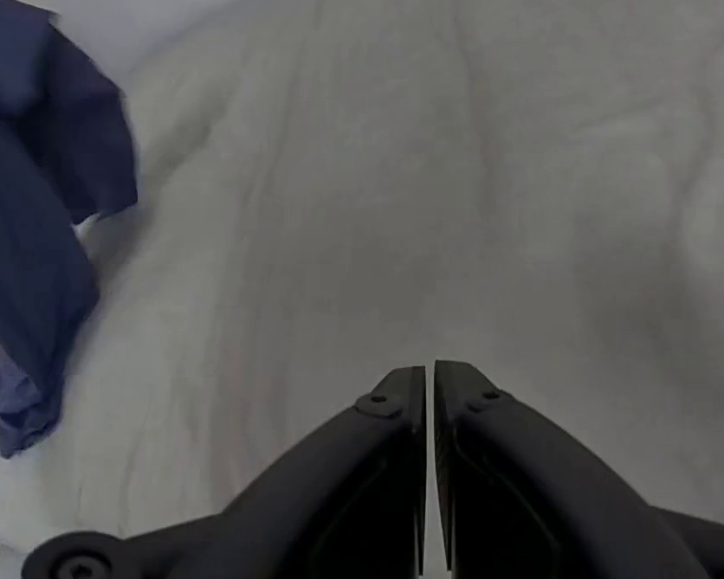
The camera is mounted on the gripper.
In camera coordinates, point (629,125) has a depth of 26 centimetres.
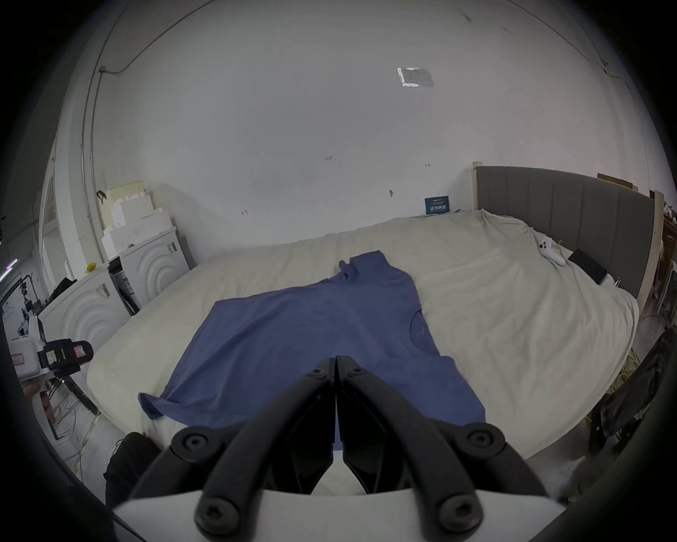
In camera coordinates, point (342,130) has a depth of 103 centimetres.
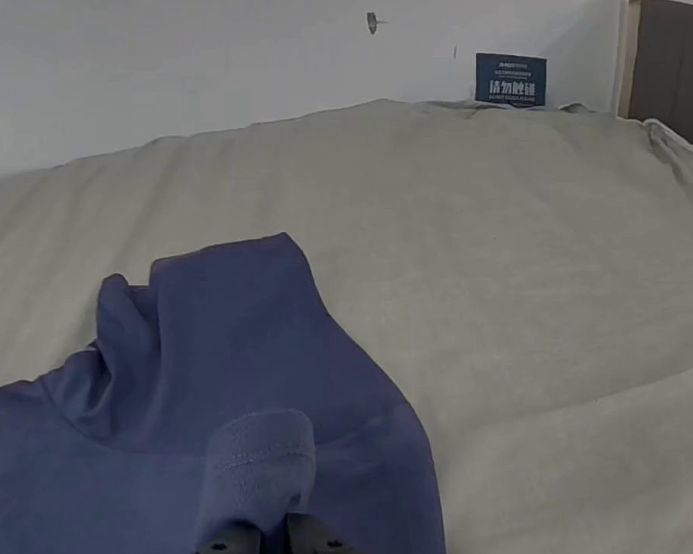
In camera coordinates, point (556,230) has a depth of 40 centimetres.
